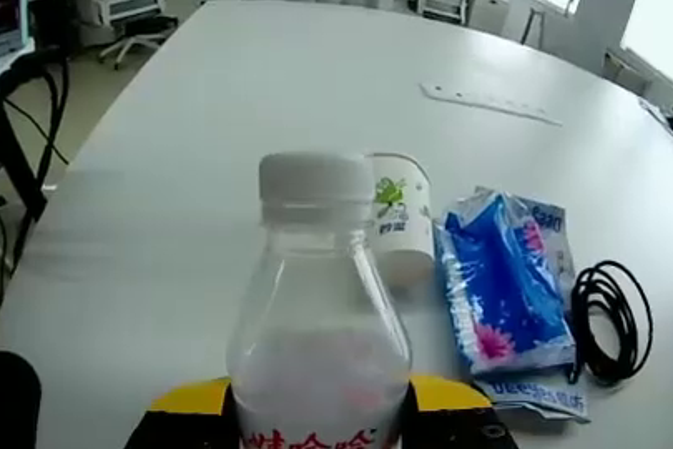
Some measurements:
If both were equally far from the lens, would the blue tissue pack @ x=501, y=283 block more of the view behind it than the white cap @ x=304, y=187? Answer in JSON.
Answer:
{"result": "yes"}
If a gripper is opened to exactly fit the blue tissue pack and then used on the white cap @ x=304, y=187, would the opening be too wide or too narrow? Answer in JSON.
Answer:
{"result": "too wide"}
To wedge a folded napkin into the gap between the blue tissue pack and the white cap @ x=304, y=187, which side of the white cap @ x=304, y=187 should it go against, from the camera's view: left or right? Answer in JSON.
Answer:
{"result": "right"}
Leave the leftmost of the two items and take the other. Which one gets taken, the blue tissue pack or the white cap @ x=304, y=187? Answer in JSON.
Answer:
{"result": "the blue tissue pack"}
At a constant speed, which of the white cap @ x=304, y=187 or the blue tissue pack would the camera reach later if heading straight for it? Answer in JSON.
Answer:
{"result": "the blue tissue pack"}
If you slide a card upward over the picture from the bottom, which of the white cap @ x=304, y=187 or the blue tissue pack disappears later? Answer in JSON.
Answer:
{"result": "the white cap"}
